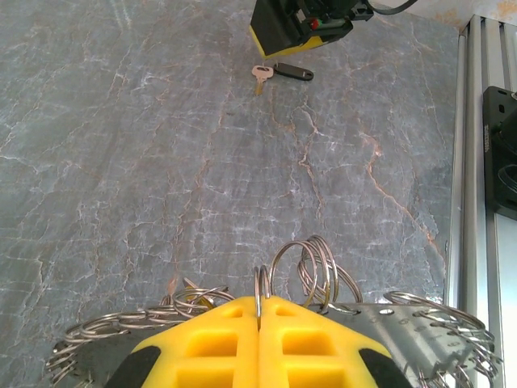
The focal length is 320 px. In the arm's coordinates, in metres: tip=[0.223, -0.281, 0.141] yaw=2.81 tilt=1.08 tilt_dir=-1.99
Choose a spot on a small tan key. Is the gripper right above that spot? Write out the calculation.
Small tan key: pixel (262, 73)
Where the gripper would land: (231, 369)
Offset right in the picture ≈ 0.023 m
Offset up in the picture ≈ 0.304 m
Picture right, in the arm's axes = (cos(yaw), sin(yaw)) = (cos(2.81), sin(2.81)) = (-0.946, 0.326)
Picture up, in the arm's axes = (-sin(yaw), cos(yaw)) = (-0.326, -0.946)
Move = offset right × picture right + offset up × picture up = 0.023 × (-0.946, 0.326) + 0.304 × (-0.326, -0.946) = (-0.121, -0.280) m
Target = tip + move = (0.223, -0.281) + (-0.121, -0.280) = (0.102, -0.561) m
Length of the move = √((-0.121)² + (-0.280)²) = 0.305 m
Lined up (within 0.02 m)? 0.305 ≥ 0.02, so no
